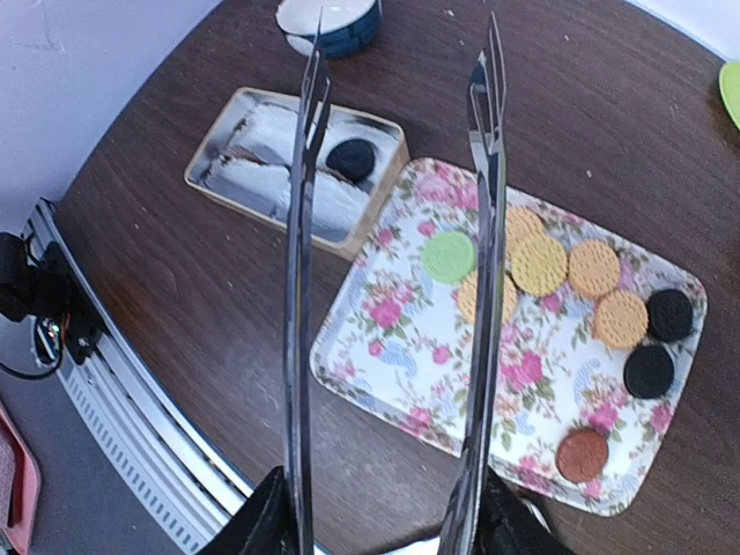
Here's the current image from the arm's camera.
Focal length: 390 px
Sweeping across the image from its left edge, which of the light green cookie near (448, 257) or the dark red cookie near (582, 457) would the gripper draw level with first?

the light green cookie

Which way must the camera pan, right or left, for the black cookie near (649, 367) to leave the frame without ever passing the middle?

left

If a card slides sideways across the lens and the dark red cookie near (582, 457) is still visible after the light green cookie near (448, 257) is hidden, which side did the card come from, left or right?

left

